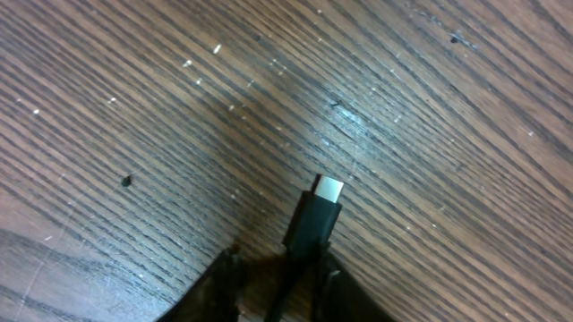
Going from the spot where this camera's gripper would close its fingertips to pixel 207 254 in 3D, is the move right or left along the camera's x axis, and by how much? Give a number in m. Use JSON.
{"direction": "left", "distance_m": 0.026}

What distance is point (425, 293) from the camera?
0.10 meters

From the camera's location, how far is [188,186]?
9.9 cm

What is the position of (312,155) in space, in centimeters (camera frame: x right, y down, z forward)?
(1.0, -0.1, 10.1)

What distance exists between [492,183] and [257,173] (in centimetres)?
8.5

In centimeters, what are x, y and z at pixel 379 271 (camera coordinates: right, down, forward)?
(3.4, 4.0, 10.4)

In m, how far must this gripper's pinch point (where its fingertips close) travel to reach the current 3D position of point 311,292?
0.02

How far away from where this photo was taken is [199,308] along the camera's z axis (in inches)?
2.32

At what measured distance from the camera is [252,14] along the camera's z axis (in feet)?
0.32

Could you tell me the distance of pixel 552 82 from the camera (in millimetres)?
104

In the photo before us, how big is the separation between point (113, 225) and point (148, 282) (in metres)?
0.02

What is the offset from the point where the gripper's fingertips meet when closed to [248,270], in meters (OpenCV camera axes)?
(-0.012, 0.004, 0.007)

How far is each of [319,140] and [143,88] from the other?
0.06 meters

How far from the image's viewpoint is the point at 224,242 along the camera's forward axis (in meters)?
0.10

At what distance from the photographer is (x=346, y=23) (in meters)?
0.10

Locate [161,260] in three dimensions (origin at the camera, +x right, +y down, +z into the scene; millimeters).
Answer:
(-42, 35, 100)

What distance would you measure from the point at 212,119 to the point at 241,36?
3.0 cm

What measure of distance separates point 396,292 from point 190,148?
0.09 meters

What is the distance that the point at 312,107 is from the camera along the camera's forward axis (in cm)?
10.0

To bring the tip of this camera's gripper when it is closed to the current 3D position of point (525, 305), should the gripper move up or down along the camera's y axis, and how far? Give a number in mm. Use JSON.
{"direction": "down", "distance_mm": 20}

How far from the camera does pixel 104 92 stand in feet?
0.32

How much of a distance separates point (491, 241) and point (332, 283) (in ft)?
0.23
